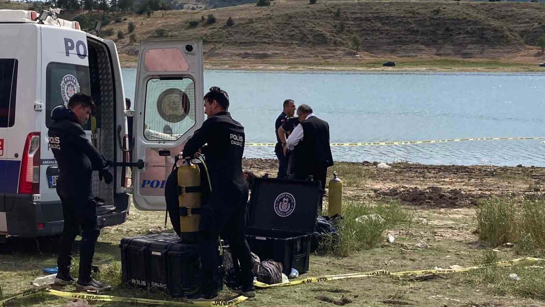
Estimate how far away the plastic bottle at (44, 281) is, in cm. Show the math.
Edge pixels: (31, 283), (55, 278)
Actual size ≈ 21.7 cm
Size in pixels = √((55 − 31)² + (283 − 278)²) = 25 px
Focal length ≈ 780 px
Depth = focal length × actual size / size in pixels = 780 × 21.7 / 25 = 677.0 cm
